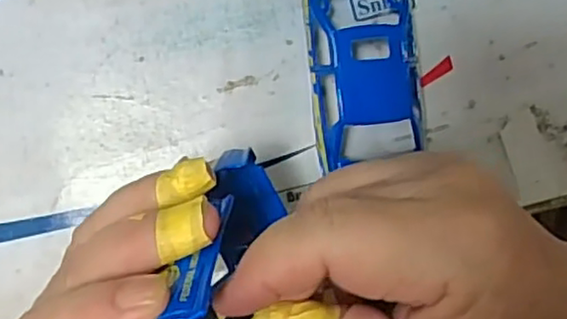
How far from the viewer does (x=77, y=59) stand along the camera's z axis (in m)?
0.326

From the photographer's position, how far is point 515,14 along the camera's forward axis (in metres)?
0.333

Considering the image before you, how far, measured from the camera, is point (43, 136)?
326 millimetres

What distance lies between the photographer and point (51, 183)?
0.326 m

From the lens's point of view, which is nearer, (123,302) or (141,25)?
(123,302)

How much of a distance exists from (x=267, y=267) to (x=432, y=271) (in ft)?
0.141

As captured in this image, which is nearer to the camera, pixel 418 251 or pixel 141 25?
pixel 418 251

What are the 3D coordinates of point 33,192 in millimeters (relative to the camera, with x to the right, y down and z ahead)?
(-124, 16, 325)

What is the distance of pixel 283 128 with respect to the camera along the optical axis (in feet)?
1.083

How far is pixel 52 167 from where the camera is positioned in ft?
1.070

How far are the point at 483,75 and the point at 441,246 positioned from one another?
0.190m

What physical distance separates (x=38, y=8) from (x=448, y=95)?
0.214 meters

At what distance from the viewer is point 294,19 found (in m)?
0.329

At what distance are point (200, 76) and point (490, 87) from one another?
148 mm

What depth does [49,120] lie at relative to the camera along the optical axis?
1.070 feet

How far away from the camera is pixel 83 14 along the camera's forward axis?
1.066ft

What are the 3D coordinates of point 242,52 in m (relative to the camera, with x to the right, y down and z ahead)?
(-0.021, -0.055, 0.329)

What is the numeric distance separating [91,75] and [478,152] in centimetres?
20.0

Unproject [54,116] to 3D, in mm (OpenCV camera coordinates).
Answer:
(-115, -22, 326)

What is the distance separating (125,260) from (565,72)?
9.78 inches
